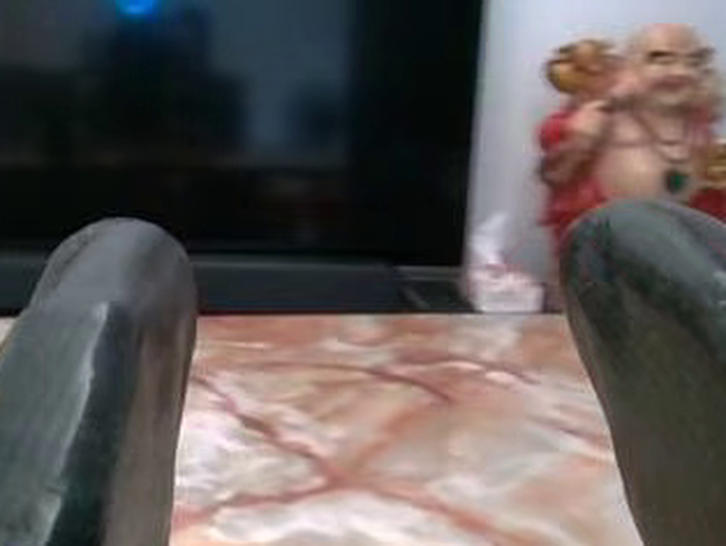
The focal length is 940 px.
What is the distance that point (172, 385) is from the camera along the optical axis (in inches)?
3.25

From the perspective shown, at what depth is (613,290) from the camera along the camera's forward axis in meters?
0.092

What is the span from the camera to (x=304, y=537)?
0.469 m

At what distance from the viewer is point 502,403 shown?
674 millimetres

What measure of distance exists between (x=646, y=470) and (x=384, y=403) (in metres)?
0.570

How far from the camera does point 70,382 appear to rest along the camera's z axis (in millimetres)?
64

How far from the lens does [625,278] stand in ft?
0.292

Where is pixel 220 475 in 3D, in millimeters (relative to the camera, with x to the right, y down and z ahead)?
(-84, 117, 527)

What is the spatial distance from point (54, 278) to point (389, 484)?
0.474m

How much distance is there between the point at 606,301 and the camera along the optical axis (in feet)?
0.306

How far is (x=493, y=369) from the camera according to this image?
2.444 feet

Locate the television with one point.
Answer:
(112,40)

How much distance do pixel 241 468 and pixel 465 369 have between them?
254 mm

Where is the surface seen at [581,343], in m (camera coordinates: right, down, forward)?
(0.023, 0.008, 0.103)

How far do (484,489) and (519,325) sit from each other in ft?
1.134
